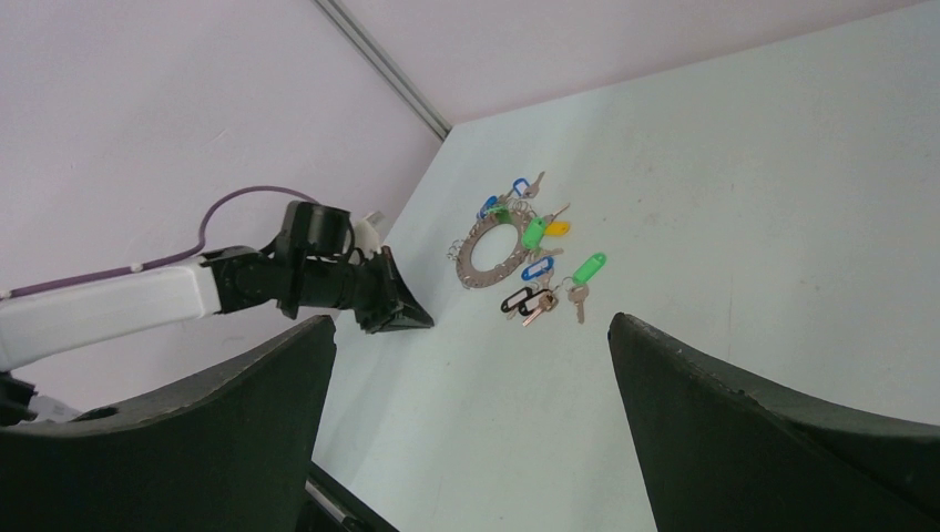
my fingertips and the green-tagged key at <595, 263>: how far apart (mm)? Reply in plain English. About 441 mm from the green-tagged key at <595, 263>.
